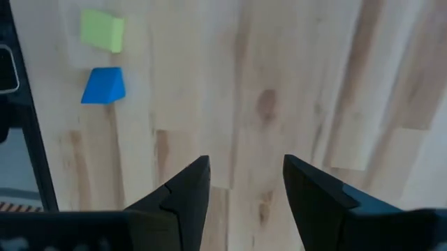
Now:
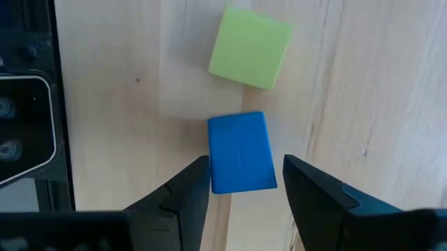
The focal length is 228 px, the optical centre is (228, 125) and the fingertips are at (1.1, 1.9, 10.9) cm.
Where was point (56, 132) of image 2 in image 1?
[18, 74]
